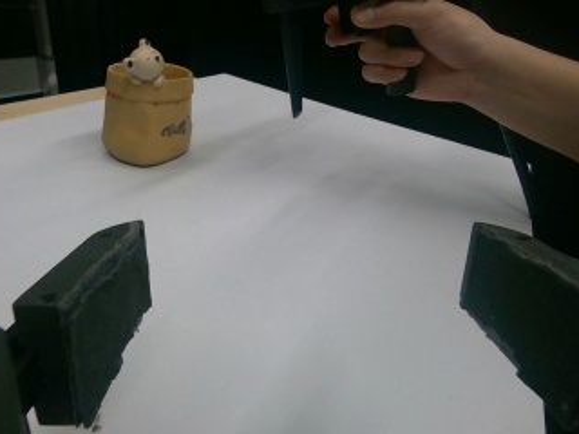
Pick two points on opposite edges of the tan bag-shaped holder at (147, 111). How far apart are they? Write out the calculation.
Actual size ≈ 7.6 cm
Edges: (104, 112), (191, 116)
Apparent size = √((191 − 104)² + (116 − 112)²) = 87 px
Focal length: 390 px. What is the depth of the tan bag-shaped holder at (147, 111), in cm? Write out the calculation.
Depth = focal length × actual size / apparent size = 390 × 7.6 / 87 = 34.1 cm
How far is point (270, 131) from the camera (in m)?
0.490
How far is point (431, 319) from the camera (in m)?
0.253
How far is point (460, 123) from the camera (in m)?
0.567
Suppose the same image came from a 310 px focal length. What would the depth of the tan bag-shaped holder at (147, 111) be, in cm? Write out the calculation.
Depth = focal length × actual size / apparent size = 310 × 7.6 / 87 = 27.1 cm
